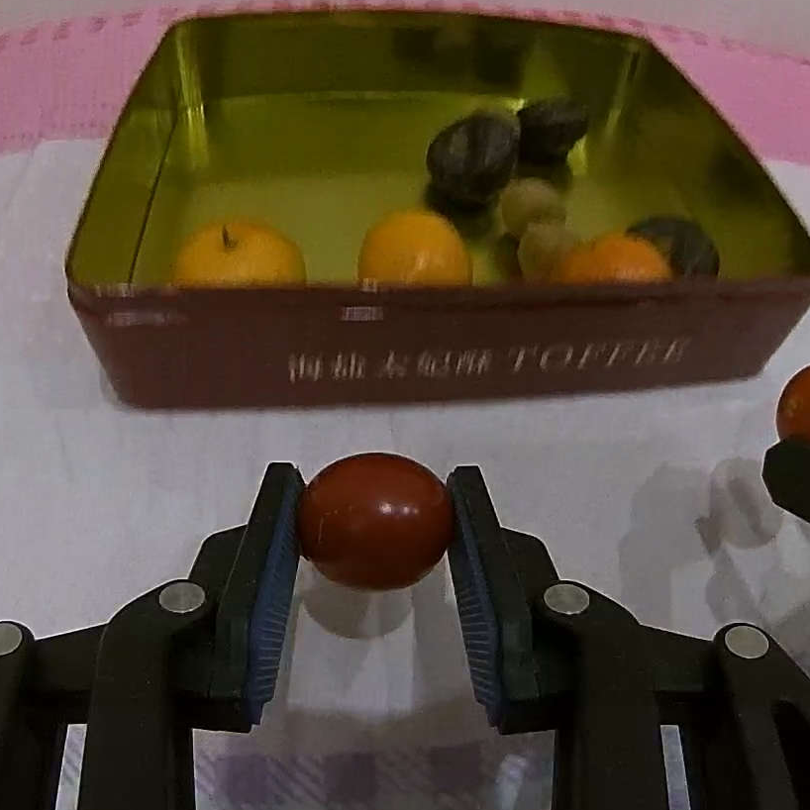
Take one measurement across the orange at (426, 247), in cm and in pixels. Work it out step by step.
True size ≈ 3.1 cm
Endpoints: (361, 247), (464, 247)
Size in pixels = 464 − 361 = 103 px
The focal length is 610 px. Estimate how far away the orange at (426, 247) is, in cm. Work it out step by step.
Depth = focal length × true size ÷ size in pixels = 610 × 3.1 ÷ 103 = 18.4 cm
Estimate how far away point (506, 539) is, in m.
0.092
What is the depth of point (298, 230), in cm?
22.6
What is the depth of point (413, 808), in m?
0.107
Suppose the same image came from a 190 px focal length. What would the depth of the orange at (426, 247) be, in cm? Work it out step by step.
Depth = focal length × true size ÷ size in pixels = 190 × 3.1 ÷ 103 = 5.7 cm
